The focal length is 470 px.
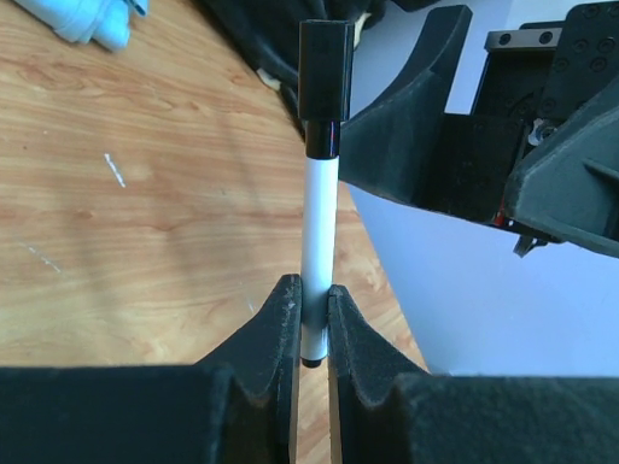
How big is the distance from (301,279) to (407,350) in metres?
0.482

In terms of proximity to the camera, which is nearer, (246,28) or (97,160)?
(97,160)

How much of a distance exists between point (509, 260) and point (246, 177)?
36.7 cm

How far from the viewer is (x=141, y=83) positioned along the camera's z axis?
38.8 centimetres

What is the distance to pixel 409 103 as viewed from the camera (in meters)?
0.205

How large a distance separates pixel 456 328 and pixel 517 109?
479mm

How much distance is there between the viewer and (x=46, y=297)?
24.8 cm

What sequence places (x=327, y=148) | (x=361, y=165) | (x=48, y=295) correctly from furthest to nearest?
(x=48, y=295)
(x=361, y=165)
(x=327, y=148)

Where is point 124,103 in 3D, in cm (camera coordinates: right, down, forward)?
(-14.1, -9.8, 36.1)

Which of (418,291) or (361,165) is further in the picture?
(418,291)

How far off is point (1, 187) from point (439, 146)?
23.1 cm

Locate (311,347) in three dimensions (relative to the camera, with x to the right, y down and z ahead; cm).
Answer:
(0.1, 3.6, 14.7)

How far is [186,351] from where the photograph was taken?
0.307 metres

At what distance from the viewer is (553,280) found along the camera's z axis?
58.8 cm

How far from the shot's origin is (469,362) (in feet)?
2.115

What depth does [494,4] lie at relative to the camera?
1.940 ft

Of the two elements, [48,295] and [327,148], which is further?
[48,295]

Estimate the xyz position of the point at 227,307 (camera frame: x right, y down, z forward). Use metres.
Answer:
(-0.062, 0.057, 0.356)

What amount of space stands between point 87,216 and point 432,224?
469 millimetres

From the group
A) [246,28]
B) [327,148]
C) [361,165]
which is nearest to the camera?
[327,148]

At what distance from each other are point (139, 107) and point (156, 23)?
0.120 meters

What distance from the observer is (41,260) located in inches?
10.02

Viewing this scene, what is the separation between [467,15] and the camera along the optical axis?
0.225m
